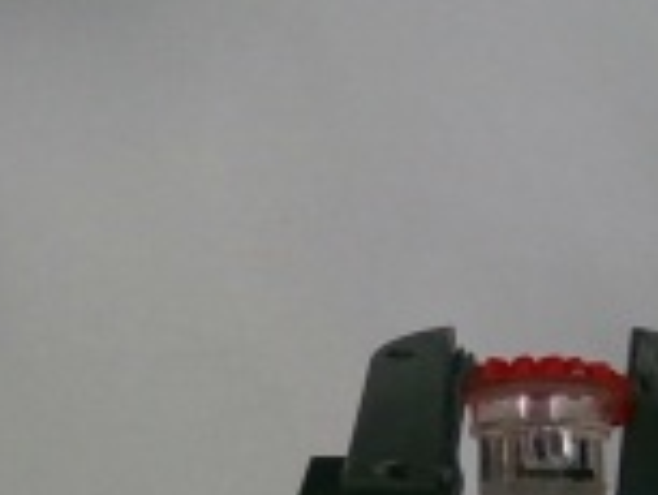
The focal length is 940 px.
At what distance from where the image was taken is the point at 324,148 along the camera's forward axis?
0.721ft

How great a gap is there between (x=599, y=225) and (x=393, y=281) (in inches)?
1.78

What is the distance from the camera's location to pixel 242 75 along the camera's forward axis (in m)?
0.24

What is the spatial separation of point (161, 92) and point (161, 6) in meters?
0.03

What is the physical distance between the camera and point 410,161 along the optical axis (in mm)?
212

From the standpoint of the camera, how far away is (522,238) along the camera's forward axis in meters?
0.20

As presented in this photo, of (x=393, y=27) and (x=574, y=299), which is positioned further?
(x=393, y=27)

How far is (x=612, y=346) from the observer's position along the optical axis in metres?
0.18

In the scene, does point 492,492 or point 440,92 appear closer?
point 492,492

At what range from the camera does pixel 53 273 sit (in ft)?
0.73

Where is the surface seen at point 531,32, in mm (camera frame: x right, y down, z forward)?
(48, -50, 221)

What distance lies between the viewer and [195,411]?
0.20 metres

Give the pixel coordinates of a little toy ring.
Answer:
(544, 467)

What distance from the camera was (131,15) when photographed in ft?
0.83

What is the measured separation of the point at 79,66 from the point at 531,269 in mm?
129

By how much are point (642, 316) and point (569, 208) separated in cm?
2.9

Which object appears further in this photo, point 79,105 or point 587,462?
point 79,105

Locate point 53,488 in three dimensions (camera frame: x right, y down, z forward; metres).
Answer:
(-0.056, 0.050, 0.196)
